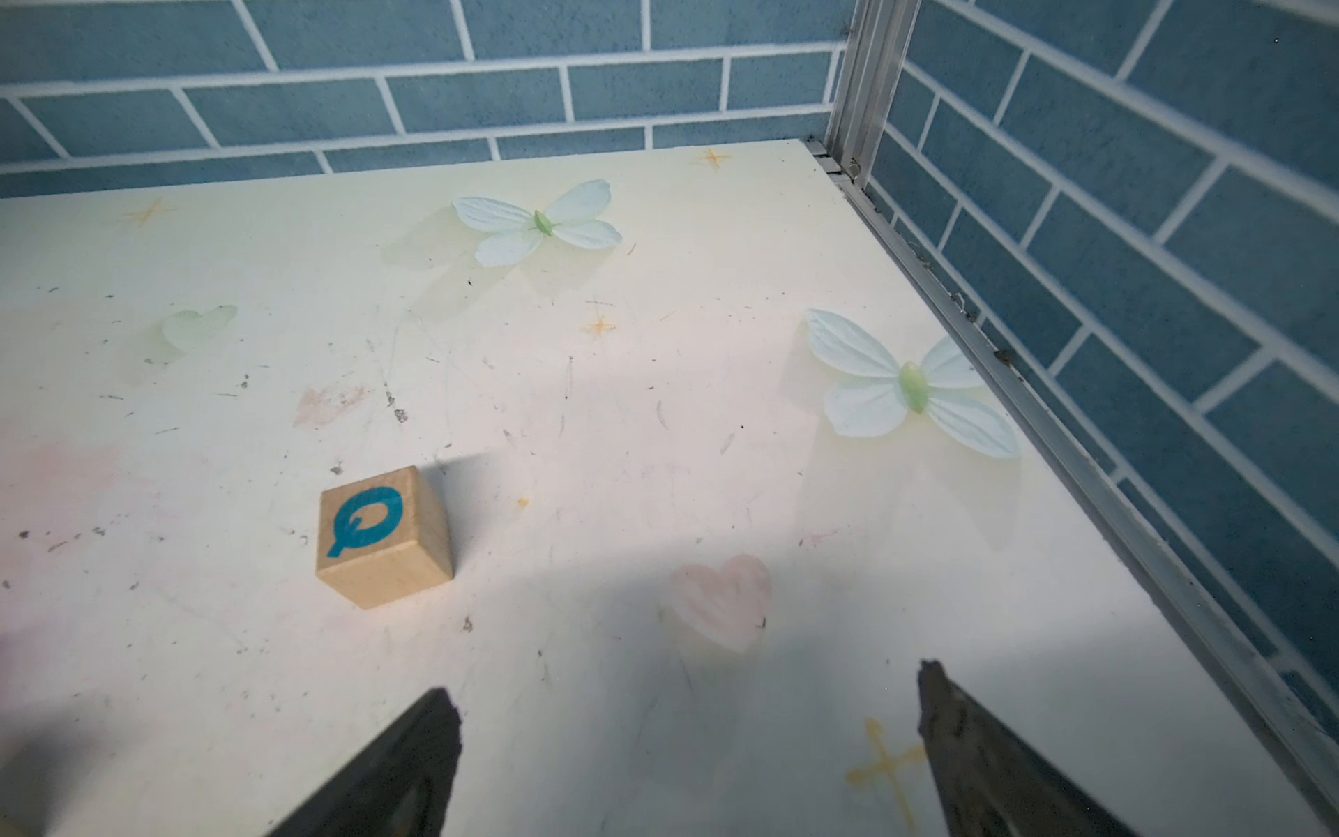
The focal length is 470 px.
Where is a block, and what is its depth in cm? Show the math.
Location: (383, 550)
Endpoints: (363, 480), (397, 598)
Span in pixels = sqrt((397 - 363)^2 + (598 - 480)^2) = 123 px
True span: about 3.9 cm
Distance from the camera = focal length * true span / span in pixels = 470 * 3.9 / 123 = 14.9 cm
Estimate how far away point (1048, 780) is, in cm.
6.6
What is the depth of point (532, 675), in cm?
15.3
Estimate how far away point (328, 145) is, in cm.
35.0
